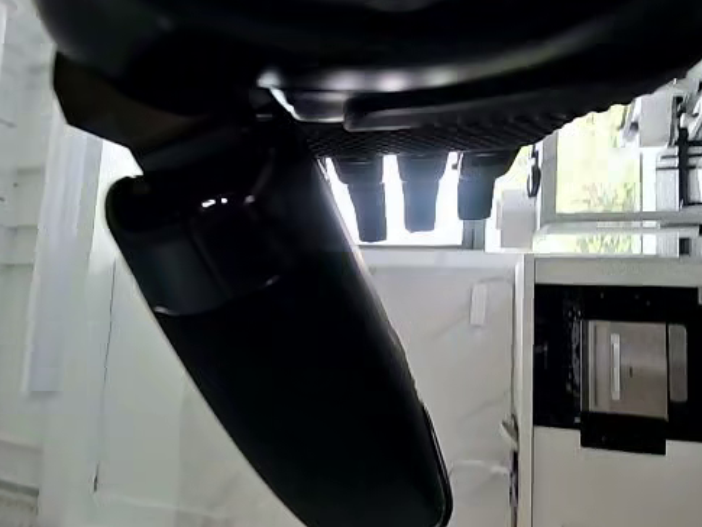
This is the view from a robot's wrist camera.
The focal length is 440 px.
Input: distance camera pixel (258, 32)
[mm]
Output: About 53 millimetres from the camera.
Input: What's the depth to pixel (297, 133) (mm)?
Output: Around 76 millimetres.
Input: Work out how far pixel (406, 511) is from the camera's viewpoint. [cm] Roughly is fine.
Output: That's 9 centimetres.
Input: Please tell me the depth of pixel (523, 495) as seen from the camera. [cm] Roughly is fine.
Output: It's roughly 153 centimetres from the lens.
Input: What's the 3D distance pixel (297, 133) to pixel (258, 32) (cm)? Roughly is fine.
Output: About 2 centimetres.
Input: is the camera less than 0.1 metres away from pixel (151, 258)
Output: Yes.
